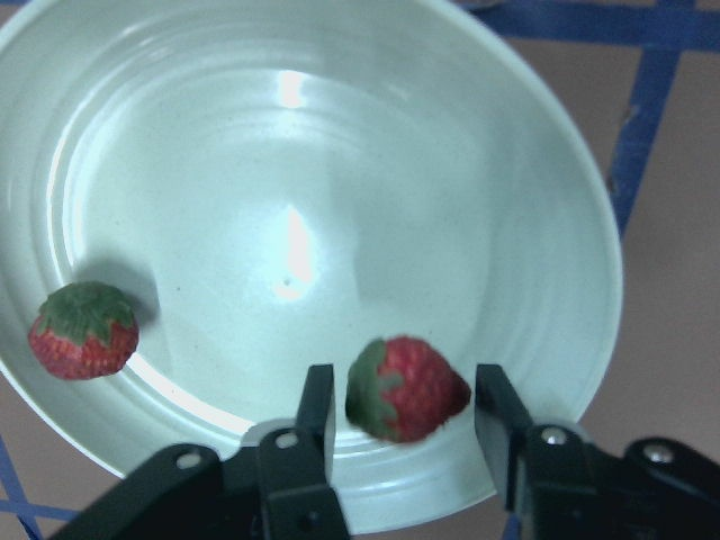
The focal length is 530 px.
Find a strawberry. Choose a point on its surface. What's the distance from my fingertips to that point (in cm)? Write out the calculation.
Where the fingertips would meet: pixel (406, 395), depth ≈ 15.9 cm
Strawberry: pixel (406, 390), depth ≈ 13.5 cm
Forward = object depth − fingertip depth = 13.5 − 15.9 = -2.4 cm
Right of the fingertips ≈ -0.2 cm
Down from the fingertips ≈ -0.7 cm
Distance = √(forward² + right² + down²) = √((-2.4)² + (-0.2)² + (-0.7)²) = 2.5 cm
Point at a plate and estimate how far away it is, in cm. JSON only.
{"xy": [306, 180], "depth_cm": 17.1}
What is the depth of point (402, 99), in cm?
14.9
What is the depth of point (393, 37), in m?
0.141
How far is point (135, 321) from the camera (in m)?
0.203
